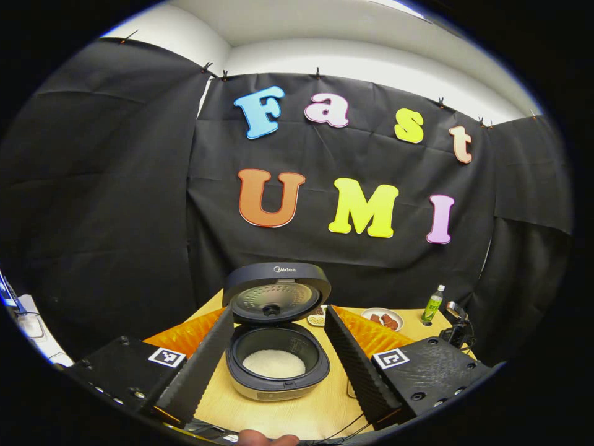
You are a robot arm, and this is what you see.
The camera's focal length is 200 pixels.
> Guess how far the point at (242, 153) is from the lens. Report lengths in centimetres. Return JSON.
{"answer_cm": 86.2}
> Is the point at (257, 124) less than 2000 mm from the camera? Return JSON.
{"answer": true}
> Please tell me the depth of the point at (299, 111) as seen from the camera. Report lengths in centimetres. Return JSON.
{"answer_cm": 82.0}
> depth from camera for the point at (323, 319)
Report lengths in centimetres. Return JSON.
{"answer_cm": 66.8}
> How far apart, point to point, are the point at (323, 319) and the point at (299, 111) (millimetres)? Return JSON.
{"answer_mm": 1043}
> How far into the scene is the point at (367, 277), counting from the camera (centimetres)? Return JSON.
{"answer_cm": 90.6}
